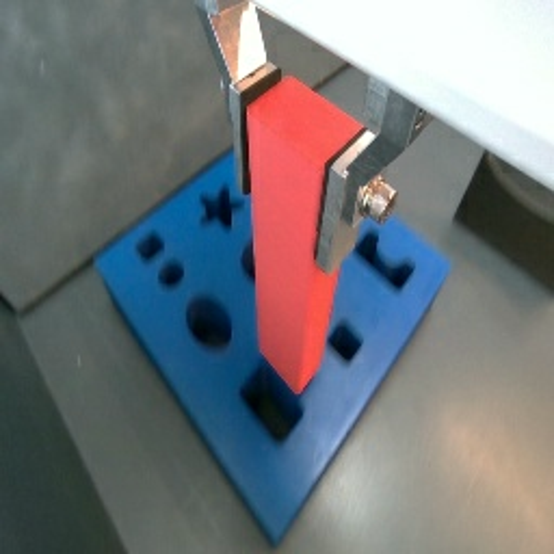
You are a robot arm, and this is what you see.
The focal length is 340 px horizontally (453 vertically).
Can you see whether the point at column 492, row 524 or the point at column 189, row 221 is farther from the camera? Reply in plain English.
Of the point at column 492, row 524 and the point at column 189, row 221, the one with the larger depth is the point at column 189, row 221.

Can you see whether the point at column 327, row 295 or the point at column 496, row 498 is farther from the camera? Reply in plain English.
Of the point at column 327, row 295 and the point at column 496, row 498, the one with the larger depth is the point at column 496, row 498.

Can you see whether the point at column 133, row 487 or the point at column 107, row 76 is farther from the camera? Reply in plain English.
Of the point at column 133, row 487 and the point at column 107, row 76, the one with the larger depth is the point at column 107, row 76.

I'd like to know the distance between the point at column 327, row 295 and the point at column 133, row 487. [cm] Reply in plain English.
The vector from the point at column 327, row 295 to the point at column 133, row 487 has a length of 19.5 cm.

